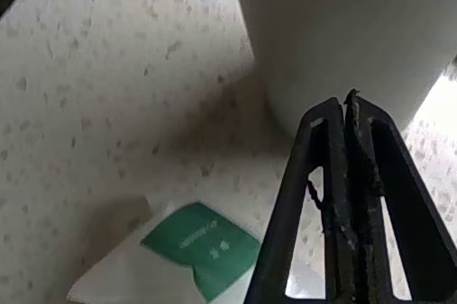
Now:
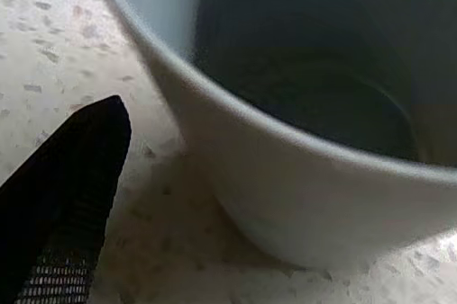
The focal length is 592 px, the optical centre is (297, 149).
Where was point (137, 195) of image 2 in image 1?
[212, 106]
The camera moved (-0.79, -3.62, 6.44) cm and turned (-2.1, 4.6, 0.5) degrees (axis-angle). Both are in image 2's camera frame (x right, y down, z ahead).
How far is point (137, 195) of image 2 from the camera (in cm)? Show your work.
Same point in image 1: (212, 106)
Lens distortion: small
Corrected for the turn = (212, 106) rotated by (2.1, -4.6, -0.5) degrees = (162, 84)
Disparity in y = 84 - 195 = -111 px
Pixels from centre = 84 - 149 = -65 px
Depth = (focal length * move down - pixels from centre * move ahead) / disparity = (592 * (-3.62) - (-65) * 6.44) / (-111) = (-2143.04 - (-418.6)) / (-111) = -1724.44 / (-111) = 15.5 cm
